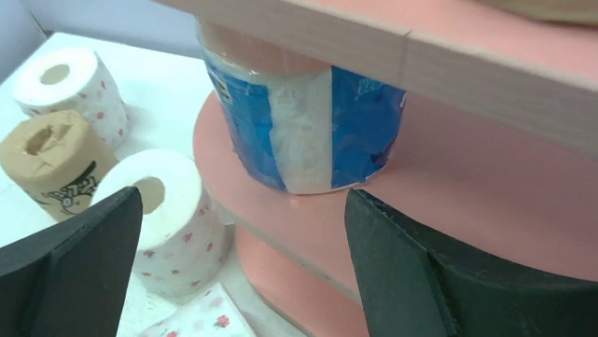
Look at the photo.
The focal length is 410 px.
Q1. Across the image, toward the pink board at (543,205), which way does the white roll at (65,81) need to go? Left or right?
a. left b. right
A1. b. right

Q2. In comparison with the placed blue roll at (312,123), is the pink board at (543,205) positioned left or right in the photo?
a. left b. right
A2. b. right

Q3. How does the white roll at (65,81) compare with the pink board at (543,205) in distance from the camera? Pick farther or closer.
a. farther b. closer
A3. a. farther

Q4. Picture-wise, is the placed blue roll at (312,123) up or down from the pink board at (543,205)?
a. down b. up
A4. b. up

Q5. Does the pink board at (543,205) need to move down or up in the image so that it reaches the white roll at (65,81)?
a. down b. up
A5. b. up

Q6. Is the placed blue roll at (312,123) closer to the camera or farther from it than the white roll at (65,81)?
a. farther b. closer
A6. b. closer

